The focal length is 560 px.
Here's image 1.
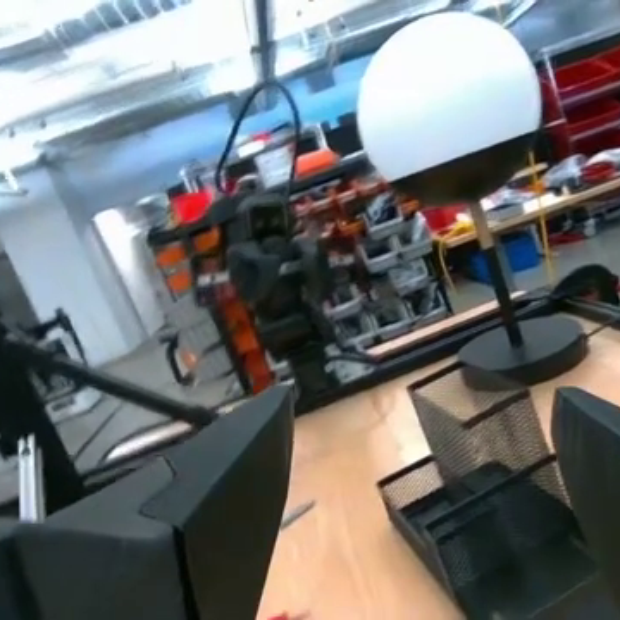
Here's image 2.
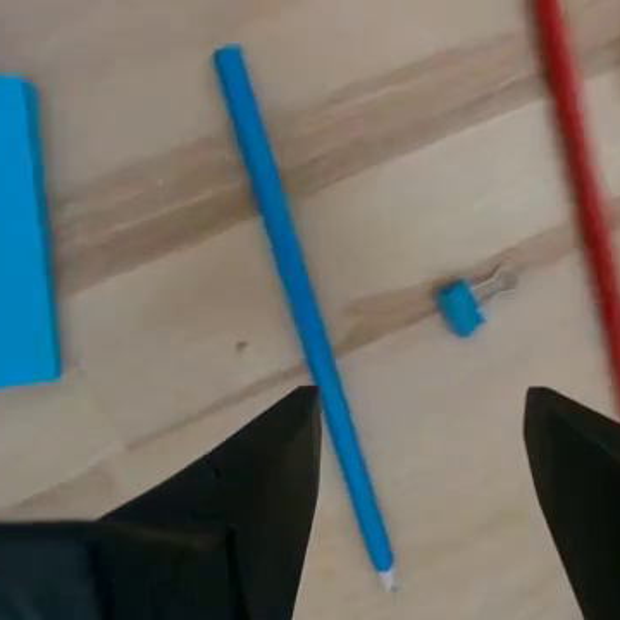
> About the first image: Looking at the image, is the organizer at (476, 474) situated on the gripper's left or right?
right
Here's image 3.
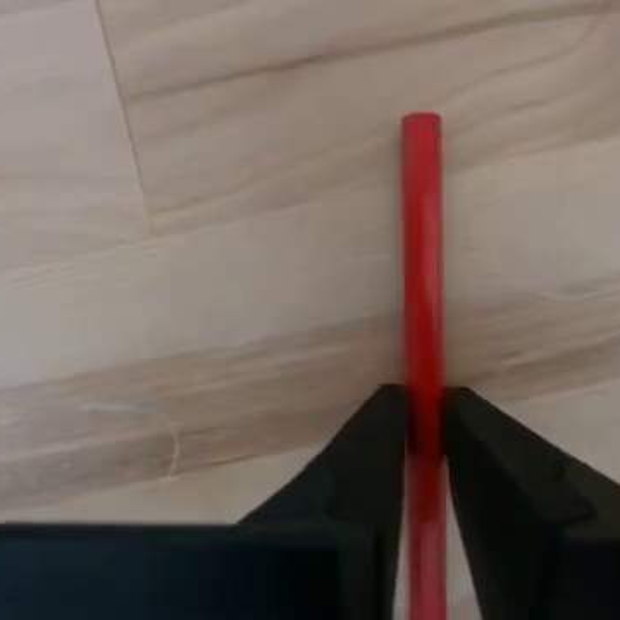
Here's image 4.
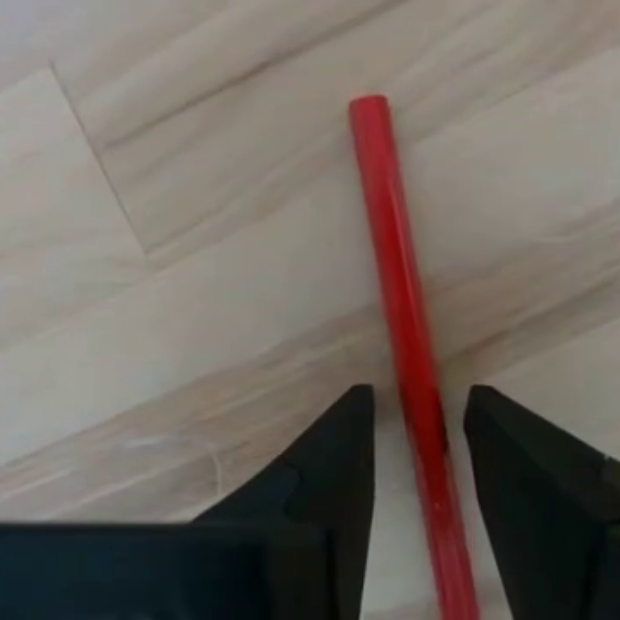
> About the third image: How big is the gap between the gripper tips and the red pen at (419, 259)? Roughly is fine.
1 inch
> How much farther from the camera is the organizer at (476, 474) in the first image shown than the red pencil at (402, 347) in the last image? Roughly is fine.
11 inches
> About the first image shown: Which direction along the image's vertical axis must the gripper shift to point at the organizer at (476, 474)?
down
